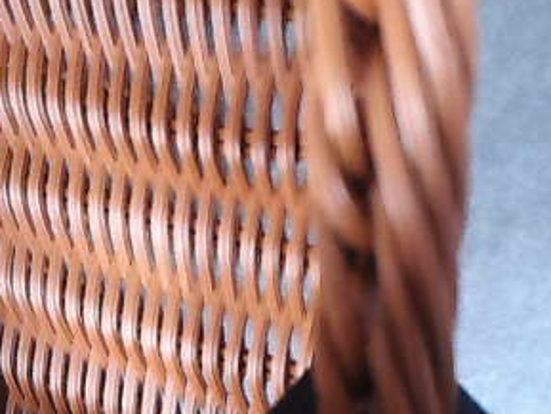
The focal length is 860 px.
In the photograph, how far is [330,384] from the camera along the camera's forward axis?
0.09 metres

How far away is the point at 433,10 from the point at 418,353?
3.3 centimetres

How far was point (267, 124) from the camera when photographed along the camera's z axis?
6.55 inches

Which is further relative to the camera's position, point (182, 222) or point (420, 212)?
point (182, 222)

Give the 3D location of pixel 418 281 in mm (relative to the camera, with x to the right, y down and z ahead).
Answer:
(14, 7, 82)

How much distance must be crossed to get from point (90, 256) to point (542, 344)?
15.9 cm

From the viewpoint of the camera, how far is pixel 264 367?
6.83 inches

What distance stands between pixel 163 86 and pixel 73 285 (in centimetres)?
5.1

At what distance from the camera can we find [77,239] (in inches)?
7.67

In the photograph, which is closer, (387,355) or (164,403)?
(387,355)

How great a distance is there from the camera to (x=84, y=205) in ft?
0.63

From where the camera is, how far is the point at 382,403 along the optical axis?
0.286ft

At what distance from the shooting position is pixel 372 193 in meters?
0.08

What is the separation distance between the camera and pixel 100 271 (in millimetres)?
193

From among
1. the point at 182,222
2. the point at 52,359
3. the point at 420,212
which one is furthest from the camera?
the point at 52,359

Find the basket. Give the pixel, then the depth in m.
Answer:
(389, 128), 0.079 m

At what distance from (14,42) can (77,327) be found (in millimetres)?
63

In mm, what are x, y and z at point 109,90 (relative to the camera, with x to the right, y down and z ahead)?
(-34, -24, 184)
